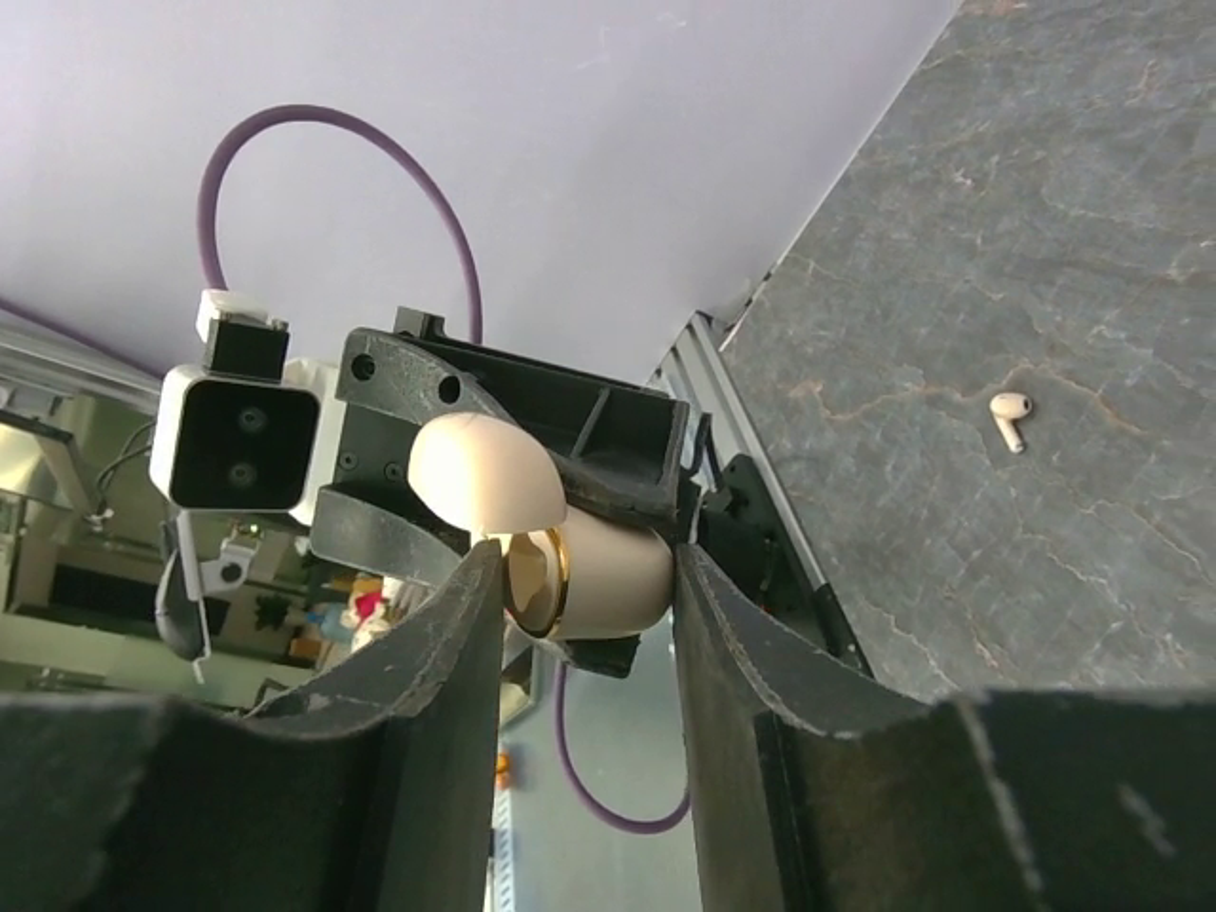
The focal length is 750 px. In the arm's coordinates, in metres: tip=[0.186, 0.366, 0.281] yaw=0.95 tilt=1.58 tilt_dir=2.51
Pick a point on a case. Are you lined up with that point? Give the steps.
Case: pixel (612, 580)
Going straight down, the gripper lands at: (594, 561)
Gap right in the picture ≈ 0.010 m
Gap up in the picture ≈ -0.011 m
Picture right, in the arm's axes = (cos(yaw), sin(yaw)) = (cos(0.95), sin(0.95)) = (0.582, 0.813)
Picture up, in the arm's axes = (-sin(yaw), cos(yaw)) = (-0.813, 0.582)
Move = gap right × picture right + gap up × picture up = 0.010 × (0.582, 0.813) + (-0.011) × (-0.813, 0.582) = (0.015, 0.002) m
Goal = tip + move = (0.186, 0.366) + (0.015, 0.002) = (0.201, 0.368) m
Distance to move = √(0.015² + 0.002²) = 0.015 m
Lined up (within 0.02 m)? 0.015 < 0.02, so yes
